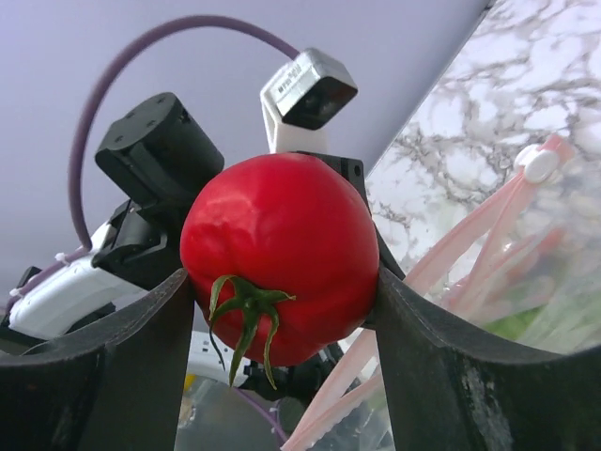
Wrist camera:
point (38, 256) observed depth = 67.2 cm
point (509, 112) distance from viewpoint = 54.6 cm
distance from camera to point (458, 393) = 6.3 cm
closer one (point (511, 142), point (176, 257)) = point (176, 257)
